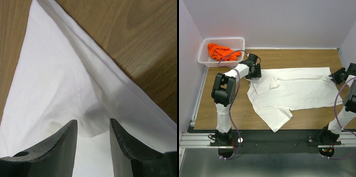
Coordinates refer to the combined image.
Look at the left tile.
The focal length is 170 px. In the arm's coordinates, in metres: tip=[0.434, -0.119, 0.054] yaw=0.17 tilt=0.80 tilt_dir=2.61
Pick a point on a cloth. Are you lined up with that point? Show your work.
Cloth: at (90, 113)
Spot straight below the gripper: (105, 115)
Offset right in the image ≈ -0.019 m
Offset up in the image ≈ -0.003 m
Image right, in the arm's axes = (cos(yaw), sin(yaw)) = (cos(0.17), sin(0.17)) = (0.986, 0.169)
Image up, in the arm's axes = (-sin(yaw), cos(yaw)) = (-0.169, 0.986)
Move = offset right * image right + offset up * image up = -0.019 * (0.986, 0.169) + (-0.003) * (-0.169, 0.986) = (-0.018, -0.006) m
Goal = tip + move = (0.434, -0.119) + (-0.018, -0.006) = (0.416, -0.125) m
Length of the move = sqrt((-0.018)^2 + (-0.006)^2) = 0.019 m
Lined up (within 0.02 m)? 0.019 < 0.02, so yes
